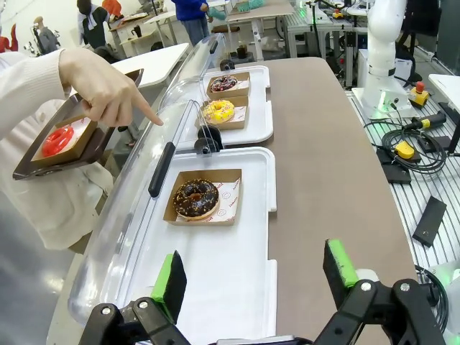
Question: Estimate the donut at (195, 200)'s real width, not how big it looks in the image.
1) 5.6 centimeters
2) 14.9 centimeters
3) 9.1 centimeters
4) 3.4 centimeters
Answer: 3

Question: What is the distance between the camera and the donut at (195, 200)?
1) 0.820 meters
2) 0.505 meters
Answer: 2

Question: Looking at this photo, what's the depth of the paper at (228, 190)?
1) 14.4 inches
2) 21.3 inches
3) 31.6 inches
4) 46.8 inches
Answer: 2

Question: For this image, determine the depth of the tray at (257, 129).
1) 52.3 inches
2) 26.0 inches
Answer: 2

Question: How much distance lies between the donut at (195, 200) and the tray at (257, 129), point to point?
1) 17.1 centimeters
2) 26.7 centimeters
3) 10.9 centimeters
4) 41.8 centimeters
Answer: 2

